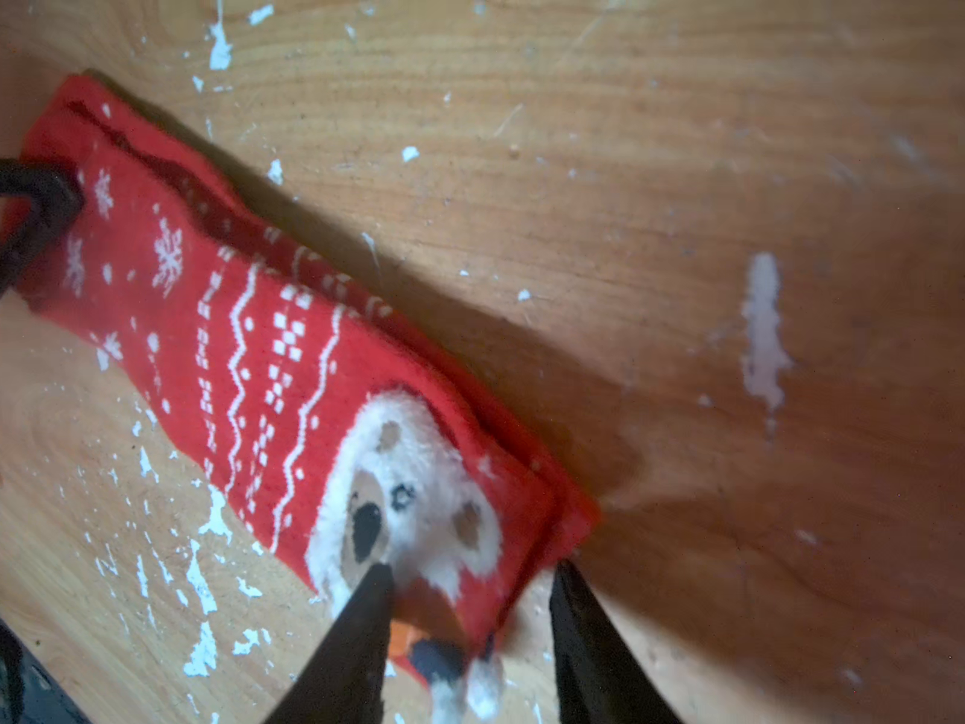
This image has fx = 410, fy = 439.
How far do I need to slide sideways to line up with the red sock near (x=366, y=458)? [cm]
Probably 2.7cm left.
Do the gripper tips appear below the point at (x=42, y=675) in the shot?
No.
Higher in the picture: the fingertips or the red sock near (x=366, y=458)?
The red sock near (x=366, y=458) is higher in the picture.
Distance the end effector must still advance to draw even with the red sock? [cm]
Around 1.8cm to go.
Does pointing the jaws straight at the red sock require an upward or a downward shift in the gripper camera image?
Up, as the camera sees it.
